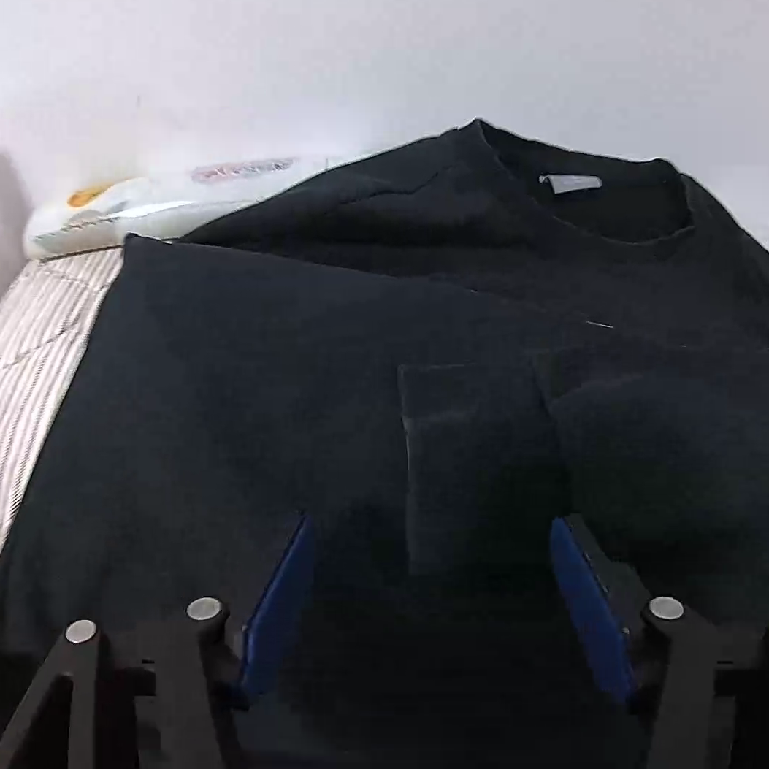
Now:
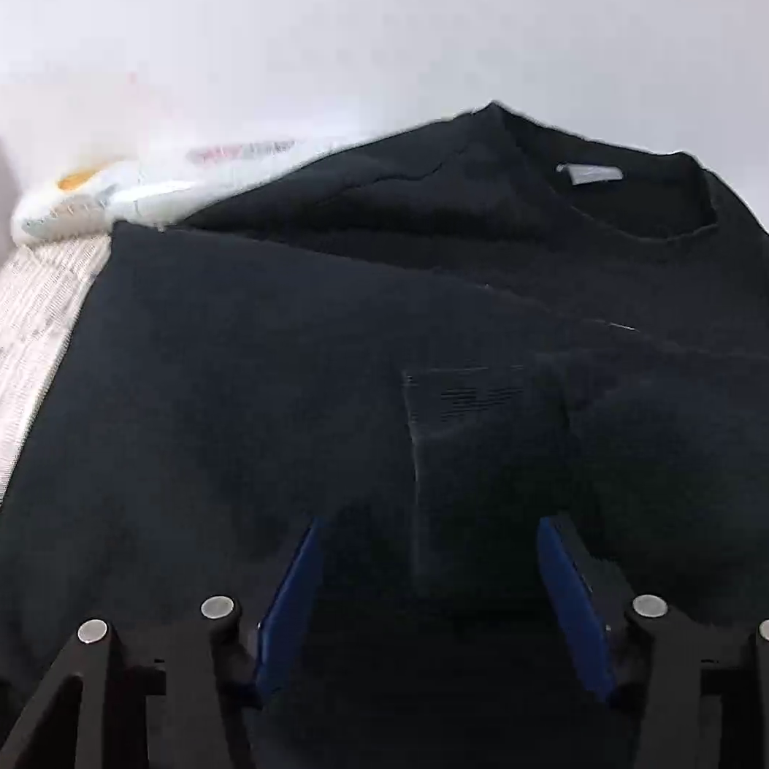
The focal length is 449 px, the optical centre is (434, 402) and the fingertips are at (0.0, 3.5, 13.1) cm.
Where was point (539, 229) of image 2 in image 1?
[526, 237]
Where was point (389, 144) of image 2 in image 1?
[381, 160]
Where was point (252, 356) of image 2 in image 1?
[258, 355]
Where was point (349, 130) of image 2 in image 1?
[345, 148]
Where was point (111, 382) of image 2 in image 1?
[121, 386]
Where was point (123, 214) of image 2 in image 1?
[133, 228]
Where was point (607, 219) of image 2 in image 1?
[589, 227]
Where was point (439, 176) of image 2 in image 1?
[429, 190]
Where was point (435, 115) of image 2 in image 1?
[425, 132]
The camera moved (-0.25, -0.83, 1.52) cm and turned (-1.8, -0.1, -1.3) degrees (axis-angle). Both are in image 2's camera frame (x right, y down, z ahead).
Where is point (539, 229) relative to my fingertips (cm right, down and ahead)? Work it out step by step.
Match in image 1: (526, 237)
Lens distortion: small
Without the rotation = (526, 237) rotated by (1.8, 0.1, 1.3) degrees = (532, 223)
Disparity in x = 532 - 539 = -7 px, too small to triangulate
Depth by eye: about 24.4 cm
Right of the camera: about 6.1 cm
Down from the camera: about -10.1 cm
Offset = (right, down, depth) - fingertips = (6.1, -10.1, 24.4) - (0.0, 3.5, 13.1) = (6.1, -13.6, 11.3) cm
Between the fingers? no
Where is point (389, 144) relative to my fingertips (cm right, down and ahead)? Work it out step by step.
Match in image 1: (381, 160)
Lens distortion: too large to triangulate
Depth by eye: about 22.5 cm
Right of the camera: about -2.6 cm
Down from the camera: about -14.7 cm
Offset = (right, down, depth) - fingertips = (-2.6, -14.7, 22.5) - (0.0, 3.5, 13.1) = (-2.6, -18.2, 9.4) cm
Between the fingers? no
